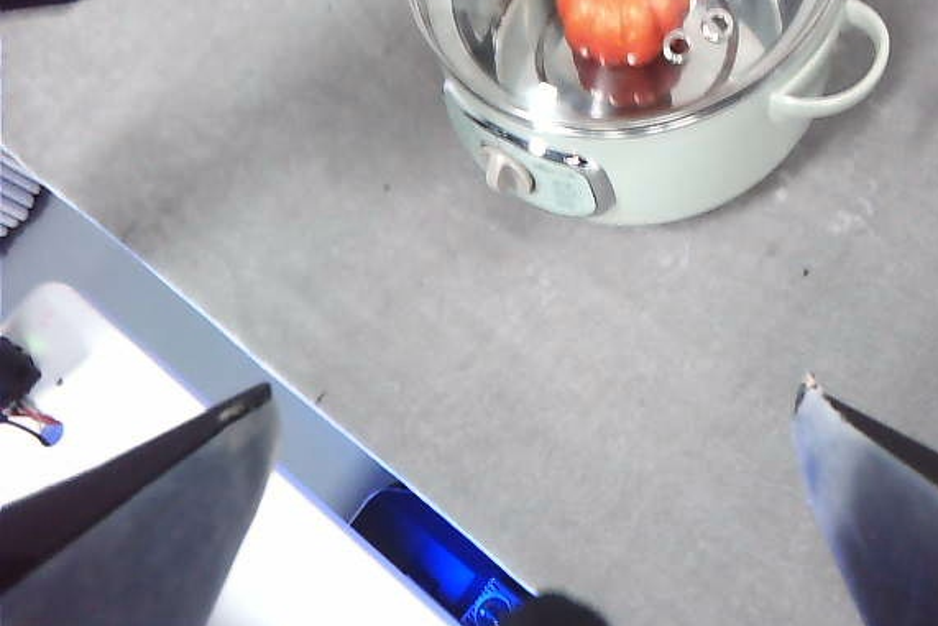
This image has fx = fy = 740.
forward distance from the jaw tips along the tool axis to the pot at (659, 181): 11.5 inches
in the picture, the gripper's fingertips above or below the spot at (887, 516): Above
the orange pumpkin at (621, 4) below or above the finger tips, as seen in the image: Above
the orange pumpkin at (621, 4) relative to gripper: 2.0 inches to the right / 2.2 inches up / 13.9 inches forward
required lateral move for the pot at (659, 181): Right
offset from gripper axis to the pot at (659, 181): 2.7 inches to the right / 1.5 inches down
